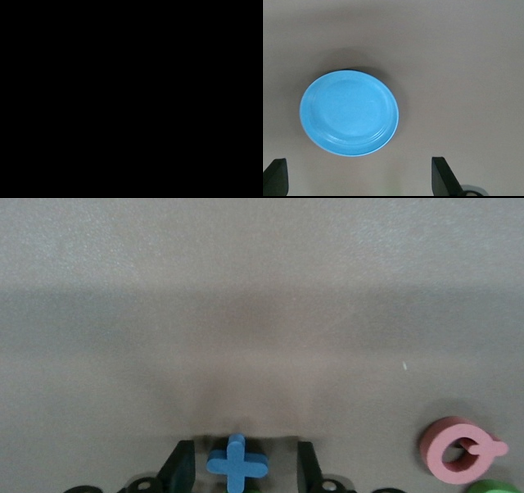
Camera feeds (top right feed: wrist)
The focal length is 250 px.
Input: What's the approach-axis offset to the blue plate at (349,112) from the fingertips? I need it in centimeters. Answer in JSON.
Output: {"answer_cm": 34.3}
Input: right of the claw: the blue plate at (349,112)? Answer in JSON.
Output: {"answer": false}
